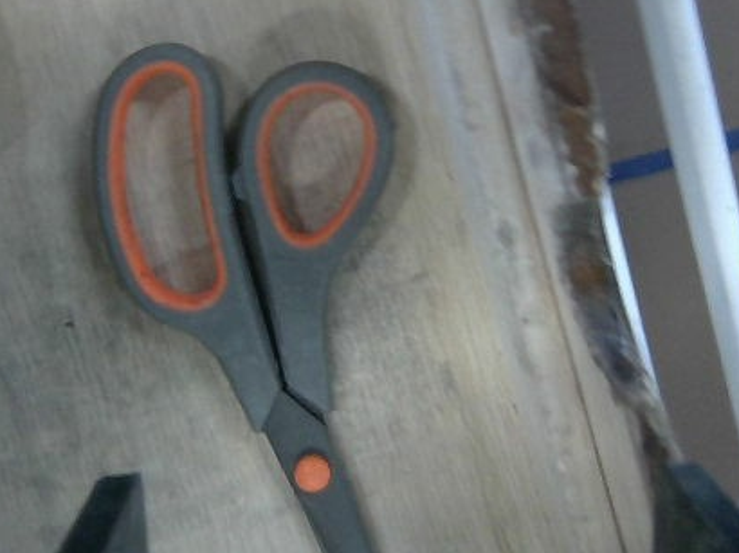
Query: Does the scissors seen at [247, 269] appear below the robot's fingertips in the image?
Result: No.
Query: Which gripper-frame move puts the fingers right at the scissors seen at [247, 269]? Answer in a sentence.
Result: The end effector reaches the scissors seen at [247, 269] with its fingertips after moving 35 mm to the left, 28 mm up and 66 mm forward.
